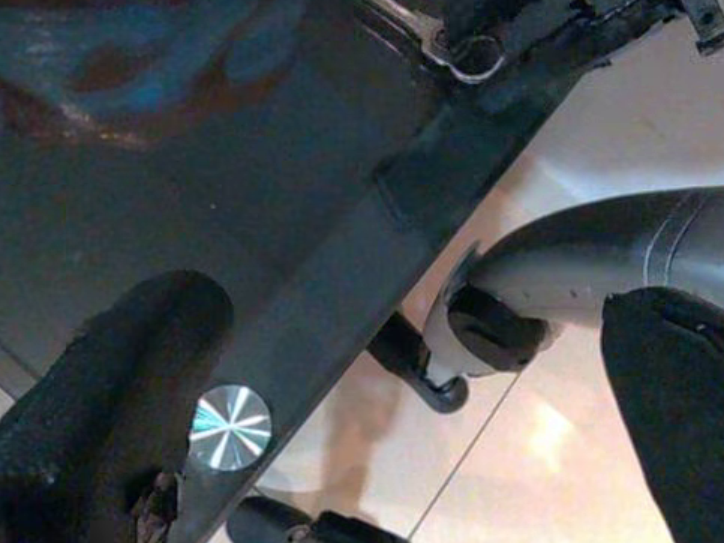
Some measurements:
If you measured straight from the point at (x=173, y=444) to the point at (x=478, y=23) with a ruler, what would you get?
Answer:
approximately 0.224 meters
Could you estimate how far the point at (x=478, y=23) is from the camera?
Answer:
approximately 0.250 meters
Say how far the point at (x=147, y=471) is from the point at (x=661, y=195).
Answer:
approximately 0.352 meters
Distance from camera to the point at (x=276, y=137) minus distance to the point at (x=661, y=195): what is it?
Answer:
approximately -0.107 meters
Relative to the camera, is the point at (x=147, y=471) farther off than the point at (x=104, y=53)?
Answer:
nope
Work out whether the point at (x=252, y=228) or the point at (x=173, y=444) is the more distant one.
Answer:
the point at (x=252, y=228)
